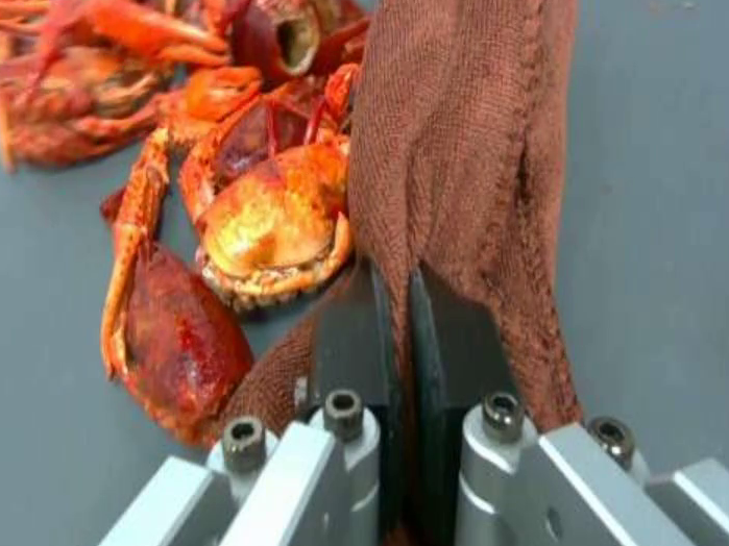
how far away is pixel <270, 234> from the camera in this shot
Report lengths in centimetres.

14.9

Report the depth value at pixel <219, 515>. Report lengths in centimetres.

7.9

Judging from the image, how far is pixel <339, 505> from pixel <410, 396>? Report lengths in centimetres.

3.4

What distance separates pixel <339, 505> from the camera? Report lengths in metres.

0.081

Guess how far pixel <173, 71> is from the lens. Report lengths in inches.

7.8

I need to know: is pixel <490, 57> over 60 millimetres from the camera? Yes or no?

yes

